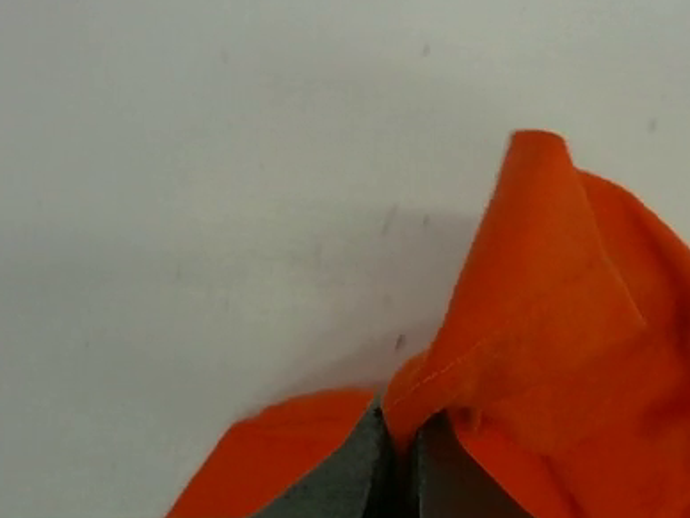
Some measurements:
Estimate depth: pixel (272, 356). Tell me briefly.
In camera coordinates, pixel (272, 356) has a depth of 12.2 inches.
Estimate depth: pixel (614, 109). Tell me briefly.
In camera coordinates, pixel (614, 109) has a depth of 11.7 inches.
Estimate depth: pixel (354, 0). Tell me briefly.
In camera coordinates, pixel (354, 0) has a depth of 12.3 inches.
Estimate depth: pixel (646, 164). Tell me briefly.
In camera coordinates, pixel (646, 164) has a depth of 11.6 inches.
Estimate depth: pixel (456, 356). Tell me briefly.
In camera coordinates, pixel (456, 356) has a depth of 4.9 inches.
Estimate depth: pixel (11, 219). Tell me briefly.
In camera coordinates, pixel (11, 219) has a depth of 12.8 inches.
